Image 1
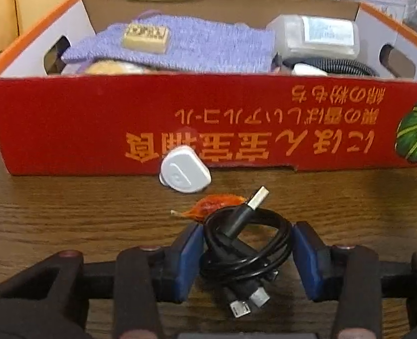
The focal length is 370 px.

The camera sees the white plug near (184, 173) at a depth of 21.4 centimeters.
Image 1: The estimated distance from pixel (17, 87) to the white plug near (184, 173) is 10.9 centimeters.
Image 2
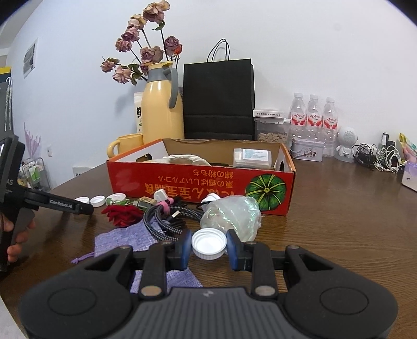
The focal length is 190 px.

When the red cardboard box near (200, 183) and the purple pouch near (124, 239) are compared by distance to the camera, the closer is the purple pouch.
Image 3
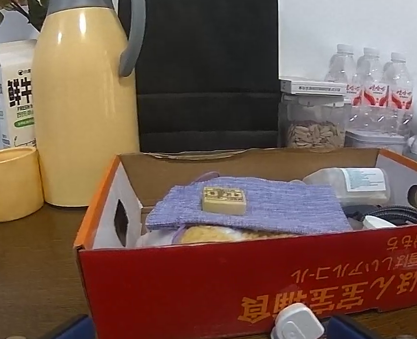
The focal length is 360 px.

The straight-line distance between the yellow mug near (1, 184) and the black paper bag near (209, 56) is 35.7 centimeters.
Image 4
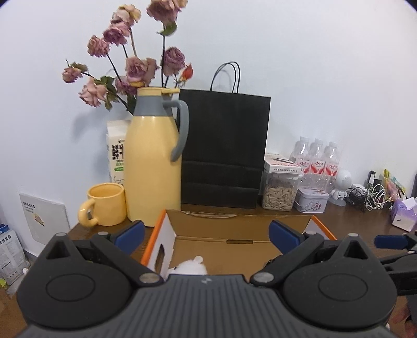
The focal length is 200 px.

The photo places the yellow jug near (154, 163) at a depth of 39.7 centimeters.
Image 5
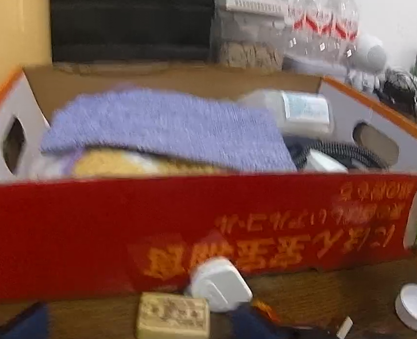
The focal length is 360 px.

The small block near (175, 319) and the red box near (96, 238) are 5.0 centimeters apart.
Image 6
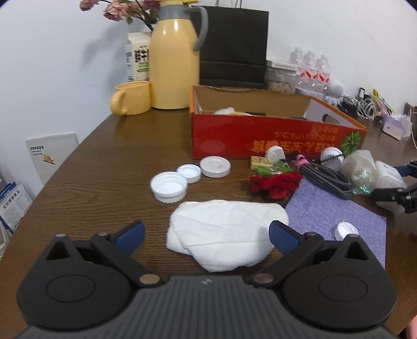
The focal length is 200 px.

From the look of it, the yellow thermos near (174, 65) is 42.8 centimeters from the camera.
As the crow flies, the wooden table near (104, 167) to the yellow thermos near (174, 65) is 31.4 centimeters.
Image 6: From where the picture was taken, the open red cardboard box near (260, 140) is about 27.3 centimeters away.
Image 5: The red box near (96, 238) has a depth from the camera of 14.4 centimeters.
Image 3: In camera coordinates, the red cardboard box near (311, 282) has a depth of 20.3 centimeters.
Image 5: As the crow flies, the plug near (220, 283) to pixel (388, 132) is 23.6 centimeters.
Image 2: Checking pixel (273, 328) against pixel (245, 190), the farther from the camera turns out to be pixel (245, 190).
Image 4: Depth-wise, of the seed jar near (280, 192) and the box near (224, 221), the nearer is the box.
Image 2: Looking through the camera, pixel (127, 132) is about 91.2 centimeters away.
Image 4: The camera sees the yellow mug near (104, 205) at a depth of 39.7 centimeters.
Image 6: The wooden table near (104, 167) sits 27.1 centimeters from the camera.
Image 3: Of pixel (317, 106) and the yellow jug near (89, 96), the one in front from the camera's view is the yellow jug near (89, 96).
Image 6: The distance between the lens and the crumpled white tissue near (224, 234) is 16.6 centimeters.
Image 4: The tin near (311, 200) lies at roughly 54.3 centimeters from the camera.
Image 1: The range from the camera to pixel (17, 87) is 18.6 centimeters.
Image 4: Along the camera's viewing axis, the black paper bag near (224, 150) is 53.7 centimeters out.
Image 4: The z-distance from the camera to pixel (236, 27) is 51.4 centimeters.
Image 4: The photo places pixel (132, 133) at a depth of 38.9 centimeters.
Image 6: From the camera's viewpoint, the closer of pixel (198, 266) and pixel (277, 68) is pixel (198, 266).
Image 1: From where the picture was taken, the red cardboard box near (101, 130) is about 20.8 centimeters away.
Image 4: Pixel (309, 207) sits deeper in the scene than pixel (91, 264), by 48.8 centimeters.
